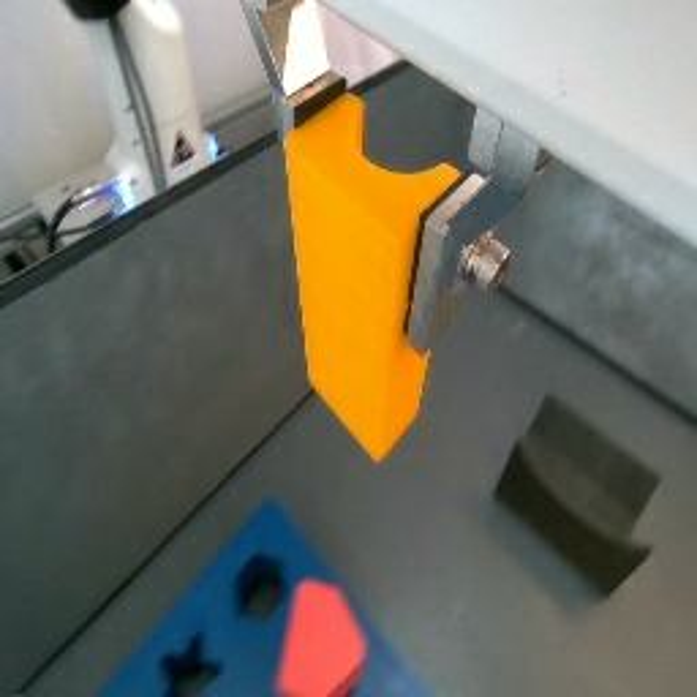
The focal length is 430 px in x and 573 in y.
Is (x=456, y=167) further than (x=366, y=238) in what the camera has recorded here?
Yes

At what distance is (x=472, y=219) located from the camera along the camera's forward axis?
10.4 centimetres

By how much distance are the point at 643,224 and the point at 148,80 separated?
2.063 feet

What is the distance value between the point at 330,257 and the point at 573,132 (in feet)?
0.256

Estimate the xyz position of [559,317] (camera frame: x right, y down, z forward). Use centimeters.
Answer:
(29.3, -3.5, 56.7)

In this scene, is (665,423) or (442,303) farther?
(665,423)

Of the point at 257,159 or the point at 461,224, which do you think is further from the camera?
the point at 257,159

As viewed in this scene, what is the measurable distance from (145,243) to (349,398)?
324 millimetres

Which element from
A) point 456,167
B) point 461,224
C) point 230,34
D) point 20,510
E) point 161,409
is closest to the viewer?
point 461,224

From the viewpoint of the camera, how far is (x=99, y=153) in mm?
805

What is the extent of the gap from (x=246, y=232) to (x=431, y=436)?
0.268m

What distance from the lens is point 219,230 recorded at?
45.2 centimetres

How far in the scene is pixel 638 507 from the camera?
42.7 centimetres

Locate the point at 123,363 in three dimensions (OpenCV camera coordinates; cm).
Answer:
(-20.2, 0.8, 39.6)

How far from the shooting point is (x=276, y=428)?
0.485 m

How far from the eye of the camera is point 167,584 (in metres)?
0.393

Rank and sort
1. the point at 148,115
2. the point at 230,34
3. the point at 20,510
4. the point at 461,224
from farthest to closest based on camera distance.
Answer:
1. the point at 230,34
2. the point at 148,115
3. the point at 20,510
4. the point at 461,224

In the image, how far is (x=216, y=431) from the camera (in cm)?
44.2

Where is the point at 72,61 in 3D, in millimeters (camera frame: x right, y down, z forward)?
(-457, -372, 720)

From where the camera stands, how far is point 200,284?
17.25 inches

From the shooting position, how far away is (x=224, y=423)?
447mm

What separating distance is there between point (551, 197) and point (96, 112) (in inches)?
30.81

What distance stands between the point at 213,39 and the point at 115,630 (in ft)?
2.933
